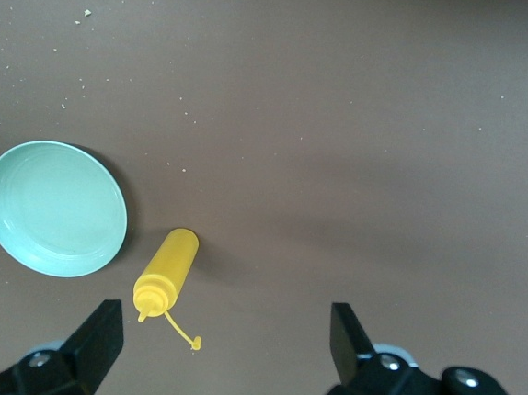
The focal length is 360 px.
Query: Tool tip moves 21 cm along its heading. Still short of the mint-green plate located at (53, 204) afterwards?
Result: Yes
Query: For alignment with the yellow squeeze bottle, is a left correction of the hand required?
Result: Yes
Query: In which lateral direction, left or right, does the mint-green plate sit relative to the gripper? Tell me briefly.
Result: I'd say left.
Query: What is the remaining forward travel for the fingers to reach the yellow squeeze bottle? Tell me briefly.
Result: Approximately 20.3 cm.
